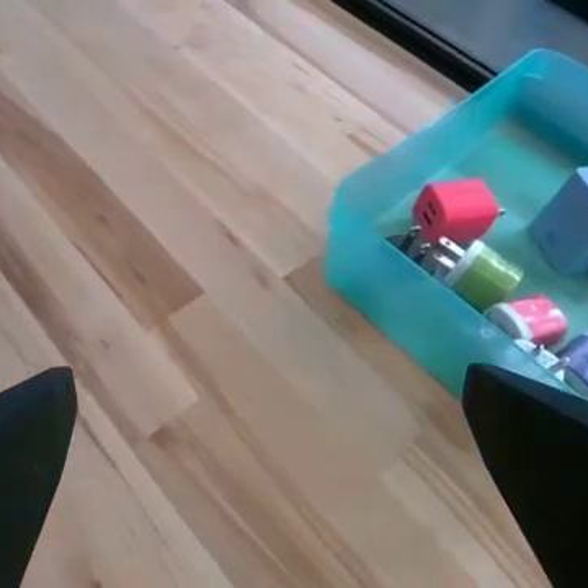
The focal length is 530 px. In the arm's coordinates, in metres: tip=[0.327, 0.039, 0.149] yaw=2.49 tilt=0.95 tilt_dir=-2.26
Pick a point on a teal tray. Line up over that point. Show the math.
Teal tray: pixel (400, 280)
Where the gripper would land: (235, 530)
Error right in the picture ≈ 0.083 m
Error up in the picture ≈ 0.112 m
Picture right, in the arm's axes = (cos(yaw), sin(yaw)) = (cos(2.49), sin(2.49)) = (-0.795, 0.606)
Picture up, in the arm's axes = (-sin(yaw), cos(yaw)) = (-0.606, -0.795)
Move = error right × picture right + error up × picture up = 0.083 × (-0.795, 0.606) + 0.112 × (-0.606, -0.795) = (-0.134, -0.039) m
Target = tip + move = (0.327, 0.039) + (-0.134, -0.039) = (0.193, 0.000) m
Length of the move = √((-0.134)² + (-0.039)²) = 0.140 m
Lined up before moving (within 0.02 m)? 0.140 ≥ 0.02, so no
